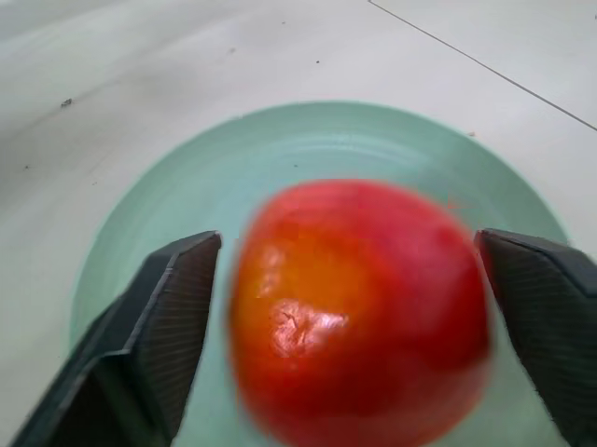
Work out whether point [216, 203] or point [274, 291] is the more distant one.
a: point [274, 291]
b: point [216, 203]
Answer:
b
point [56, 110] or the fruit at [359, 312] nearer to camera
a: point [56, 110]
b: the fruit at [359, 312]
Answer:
b
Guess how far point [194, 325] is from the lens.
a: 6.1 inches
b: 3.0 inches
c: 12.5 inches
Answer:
b
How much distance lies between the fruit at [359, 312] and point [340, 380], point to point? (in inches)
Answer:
0.6 inches
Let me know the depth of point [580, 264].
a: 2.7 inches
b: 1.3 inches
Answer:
a
